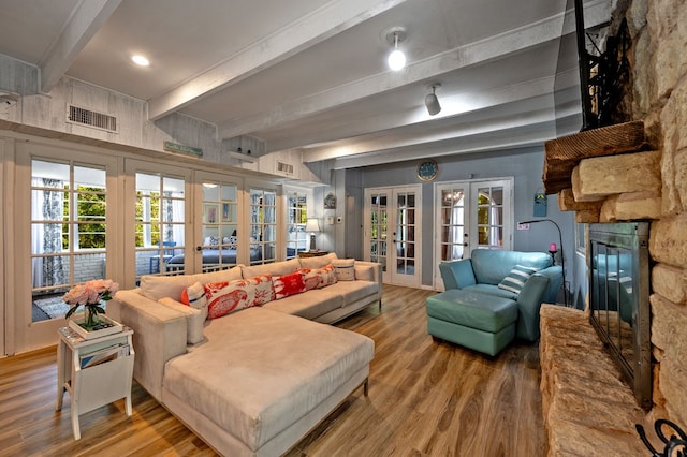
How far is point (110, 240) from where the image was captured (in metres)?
3.10

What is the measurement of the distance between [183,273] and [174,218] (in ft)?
2.41

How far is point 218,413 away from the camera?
1.37 metres

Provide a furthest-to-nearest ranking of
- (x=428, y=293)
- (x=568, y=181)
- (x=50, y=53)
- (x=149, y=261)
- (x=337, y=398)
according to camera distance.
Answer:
(x=428, y=293) → (x=149, y=261) → (x=50, y=53) → (x=337, y=398) → (x=568, y=181)

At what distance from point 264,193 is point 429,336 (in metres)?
3.36

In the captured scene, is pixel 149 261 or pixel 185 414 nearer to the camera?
pixel 185 414

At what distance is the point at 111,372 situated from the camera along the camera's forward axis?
1736 mm

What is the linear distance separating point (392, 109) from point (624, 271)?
8.48 feet

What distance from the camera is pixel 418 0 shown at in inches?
62.9

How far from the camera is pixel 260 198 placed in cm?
475

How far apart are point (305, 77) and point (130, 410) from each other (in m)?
2.74

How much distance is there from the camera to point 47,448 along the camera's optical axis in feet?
5.03

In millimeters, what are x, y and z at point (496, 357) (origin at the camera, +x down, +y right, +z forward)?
(1199, 1418, 2645)

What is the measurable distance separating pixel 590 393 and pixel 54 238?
422 centimetres

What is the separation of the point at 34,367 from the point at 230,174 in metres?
2.86

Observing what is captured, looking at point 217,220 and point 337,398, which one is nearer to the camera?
point 337,398

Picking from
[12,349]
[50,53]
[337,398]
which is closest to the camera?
[337,398]

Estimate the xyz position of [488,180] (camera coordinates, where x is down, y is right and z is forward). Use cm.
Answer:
(-79, 241, 472)

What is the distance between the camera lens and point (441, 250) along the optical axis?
204 inches

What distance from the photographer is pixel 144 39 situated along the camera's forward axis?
2.00 m

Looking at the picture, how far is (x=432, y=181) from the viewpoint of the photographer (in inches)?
208

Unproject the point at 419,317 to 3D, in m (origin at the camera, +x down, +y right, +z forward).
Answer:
(1.17, 1.00, 3.75)

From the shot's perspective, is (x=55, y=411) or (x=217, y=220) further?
(x=217, y=220)
